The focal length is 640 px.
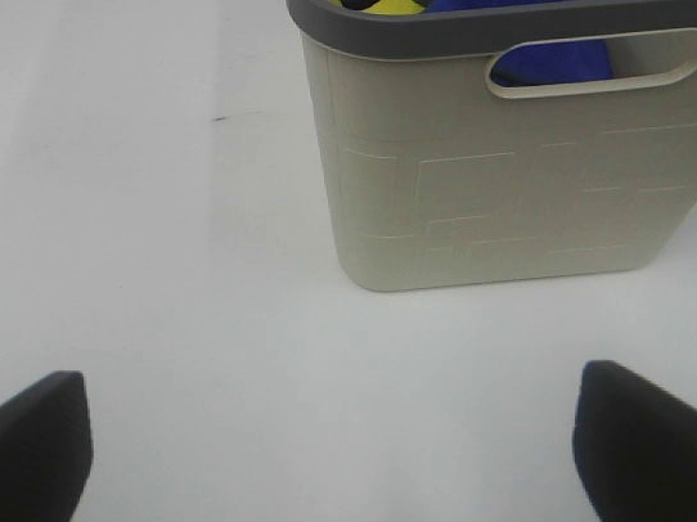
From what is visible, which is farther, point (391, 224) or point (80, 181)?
point (80, 181)

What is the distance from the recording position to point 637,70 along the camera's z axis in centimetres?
41.6

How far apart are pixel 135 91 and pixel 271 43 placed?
137 mm

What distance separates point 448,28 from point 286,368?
231 millimetres

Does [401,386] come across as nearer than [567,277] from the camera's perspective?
Yes

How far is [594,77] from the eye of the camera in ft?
1.434

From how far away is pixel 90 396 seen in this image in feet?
1.296

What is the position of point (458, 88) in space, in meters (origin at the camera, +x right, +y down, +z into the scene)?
(0.048, -0.075, 0.281)

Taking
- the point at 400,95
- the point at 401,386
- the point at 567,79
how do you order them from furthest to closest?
the point at 567,79
the point at 401,386
the point at 400,95

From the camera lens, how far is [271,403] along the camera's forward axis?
389 mm

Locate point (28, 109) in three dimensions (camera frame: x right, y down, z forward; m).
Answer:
(-0.284, -0.134, 0.564)

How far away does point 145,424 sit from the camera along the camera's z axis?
383 mm

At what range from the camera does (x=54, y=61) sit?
1.992 feet

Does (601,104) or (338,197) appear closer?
(601,104)

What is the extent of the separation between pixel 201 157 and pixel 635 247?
32.8cm

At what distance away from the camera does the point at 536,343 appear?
409 mm

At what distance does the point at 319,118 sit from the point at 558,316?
209 mm

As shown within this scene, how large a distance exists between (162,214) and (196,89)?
0.493 ft

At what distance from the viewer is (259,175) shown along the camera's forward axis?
0.507 m

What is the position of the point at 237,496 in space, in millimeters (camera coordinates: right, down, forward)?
(-61, 129, 356)

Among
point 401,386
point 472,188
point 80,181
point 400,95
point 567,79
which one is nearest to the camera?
point 400,95

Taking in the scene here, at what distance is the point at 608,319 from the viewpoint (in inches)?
16.50

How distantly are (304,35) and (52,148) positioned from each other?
341 mm
